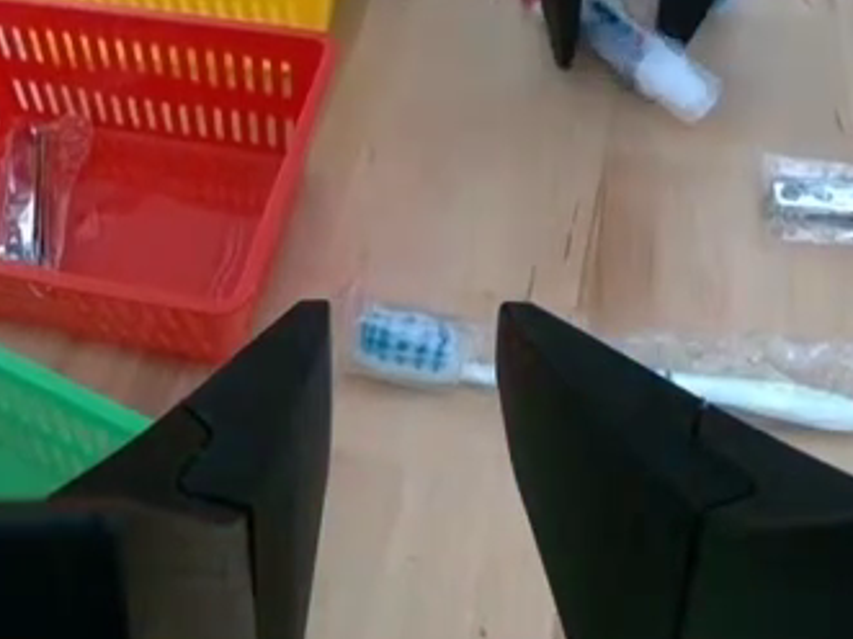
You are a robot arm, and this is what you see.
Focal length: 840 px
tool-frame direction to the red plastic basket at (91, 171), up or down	down
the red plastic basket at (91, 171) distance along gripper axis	20.7 cm
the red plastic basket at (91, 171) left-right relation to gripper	left
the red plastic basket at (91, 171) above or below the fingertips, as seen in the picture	above
